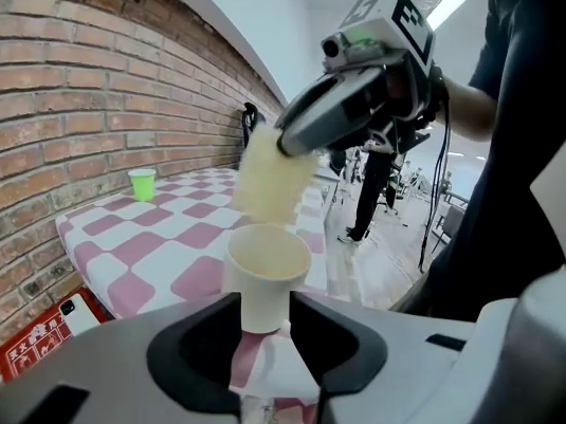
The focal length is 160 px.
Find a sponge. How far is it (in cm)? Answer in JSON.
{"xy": [270, 184], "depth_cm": 15.1}
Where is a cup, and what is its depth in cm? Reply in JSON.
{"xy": [268, 264], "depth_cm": 19.6}
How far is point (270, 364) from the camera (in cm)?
12.5
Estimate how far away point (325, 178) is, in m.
1.380
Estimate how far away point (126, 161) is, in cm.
40.4
